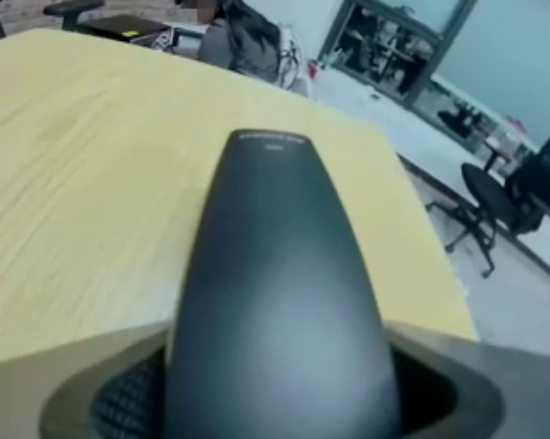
Q: How far is the point at 409,168 from me, looking through this camera? Reply in plain English.
A: Estimated at 2.070 metres.
Q: Ranking the point at 71,4 and the point at 379,99 by distance from the camera, which comes out farther? Reply in plain English.
A: Farther: the point at 379,99
Q: what's the real distance the point at 486,334 to the point at 95,101
Reply in plain English.
A: Approximately 1.744 metres.
Q: Check which of the point at 319,56 and the point at 185,63 is farther from the camera. Reply in plain English.
A: Farther: the point at 319,56
